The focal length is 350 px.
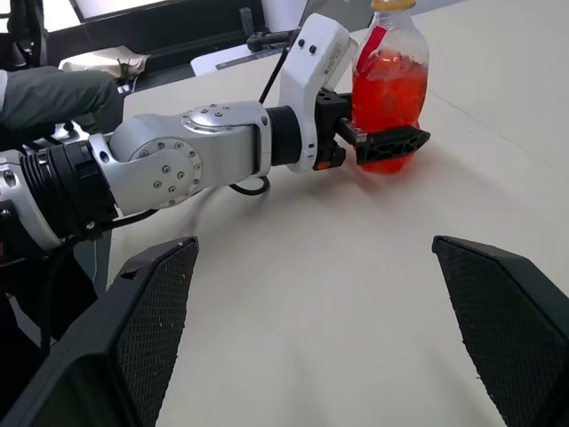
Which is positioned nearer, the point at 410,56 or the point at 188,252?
the point at 188,252

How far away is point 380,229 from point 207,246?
155 mm

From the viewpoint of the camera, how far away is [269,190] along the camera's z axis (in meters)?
0.362

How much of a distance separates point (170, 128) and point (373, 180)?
207 mm

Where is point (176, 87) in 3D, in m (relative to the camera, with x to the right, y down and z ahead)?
(-0.174, -0.223, 0.598)

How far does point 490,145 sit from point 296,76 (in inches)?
9.37

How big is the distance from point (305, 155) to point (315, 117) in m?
0.030

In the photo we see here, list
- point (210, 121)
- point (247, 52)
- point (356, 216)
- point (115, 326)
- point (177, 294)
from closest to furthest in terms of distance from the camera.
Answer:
1. point (115, 326)
2. point (177, 294)
3. point (210, 121)
4. point (356, 216)
5. point (247, 52)

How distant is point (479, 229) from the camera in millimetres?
287

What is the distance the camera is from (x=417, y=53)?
0.276 m

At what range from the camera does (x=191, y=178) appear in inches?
9.77

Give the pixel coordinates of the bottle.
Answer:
(388, 84)

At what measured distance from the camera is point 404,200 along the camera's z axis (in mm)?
326

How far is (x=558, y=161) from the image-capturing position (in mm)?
334

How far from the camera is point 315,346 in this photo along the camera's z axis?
0.238 meters

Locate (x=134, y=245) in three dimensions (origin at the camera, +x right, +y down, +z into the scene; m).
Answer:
(-0.136, 0.027, 0.332)

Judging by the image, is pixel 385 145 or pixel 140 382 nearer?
pixel 140 382

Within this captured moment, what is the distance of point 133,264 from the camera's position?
79 millimetres
